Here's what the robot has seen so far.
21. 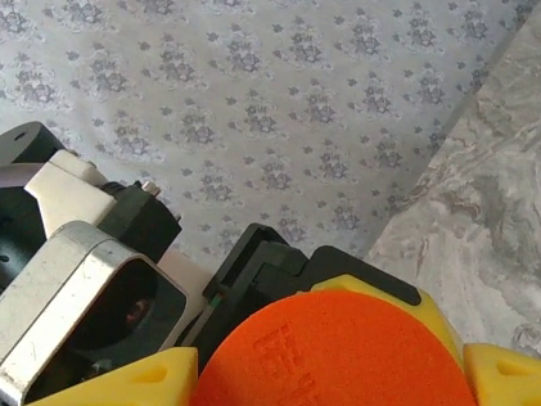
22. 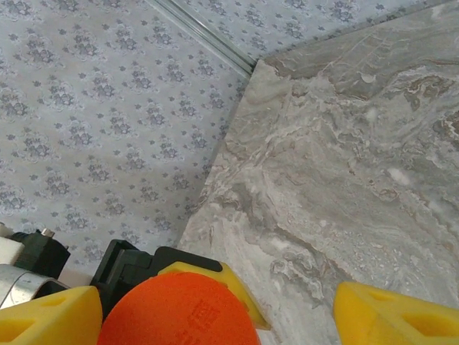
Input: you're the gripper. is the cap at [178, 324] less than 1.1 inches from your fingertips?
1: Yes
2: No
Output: 1: Yes
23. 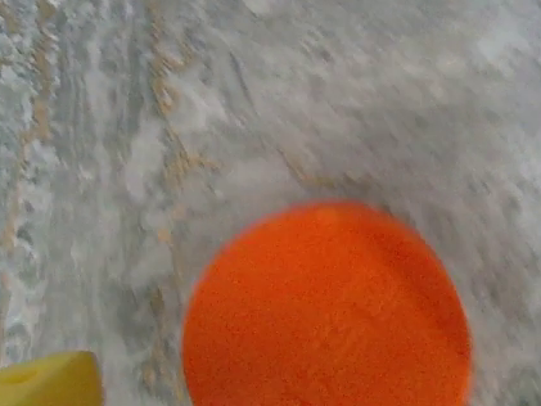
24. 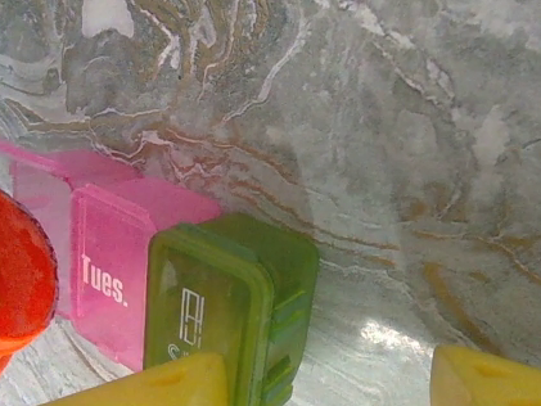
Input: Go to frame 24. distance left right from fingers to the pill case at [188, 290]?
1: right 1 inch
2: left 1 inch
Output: 2: left 1 inch
